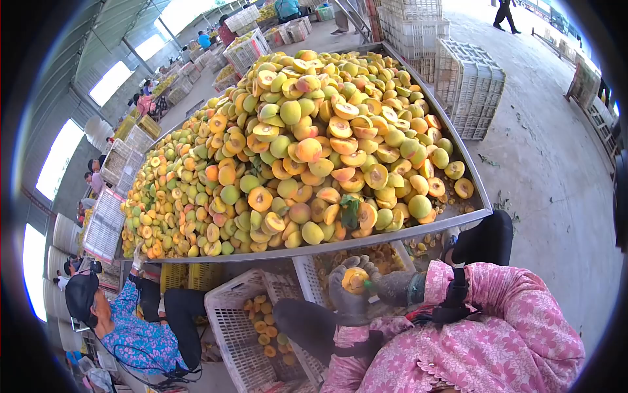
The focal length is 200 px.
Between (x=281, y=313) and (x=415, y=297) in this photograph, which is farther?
(x=281, y=313)

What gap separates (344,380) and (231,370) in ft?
1.891

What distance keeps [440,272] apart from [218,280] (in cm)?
113.4

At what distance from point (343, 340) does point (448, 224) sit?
0.366 metres

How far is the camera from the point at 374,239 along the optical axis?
1.545 feet

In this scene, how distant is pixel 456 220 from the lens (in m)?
0.432

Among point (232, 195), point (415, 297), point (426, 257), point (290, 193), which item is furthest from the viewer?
point (426, 257)

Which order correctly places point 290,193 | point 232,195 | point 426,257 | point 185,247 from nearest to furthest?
point 290,193 < point 232,195 < point 185,247 < point 426,257

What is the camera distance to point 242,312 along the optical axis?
86.3 cm

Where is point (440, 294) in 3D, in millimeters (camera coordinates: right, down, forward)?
(196, 154, 271)

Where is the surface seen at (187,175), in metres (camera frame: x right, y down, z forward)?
(-0.586, -0.119, 0.720)

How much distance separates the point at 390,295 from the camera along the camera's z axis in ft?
1.070

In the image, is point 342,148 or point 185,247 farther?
point 185,247

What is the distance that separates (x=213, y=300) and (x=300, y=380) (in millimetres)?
536

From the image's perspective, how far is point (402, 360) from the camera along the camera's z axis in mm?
225

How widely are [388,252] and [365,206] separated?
28.4cm

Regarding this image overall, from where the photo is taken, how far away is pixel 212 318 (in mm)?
663

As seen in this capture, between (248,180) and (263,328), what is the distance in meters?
0.741

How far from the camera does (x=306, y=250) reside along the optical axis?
19.93 inches

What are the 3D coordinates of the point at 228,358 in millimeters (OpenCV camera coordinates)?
(-387, 633, 567)

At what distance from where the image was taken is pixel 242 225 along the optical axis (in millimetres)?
585

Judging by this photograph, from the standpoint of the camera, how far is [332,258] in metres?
0.812
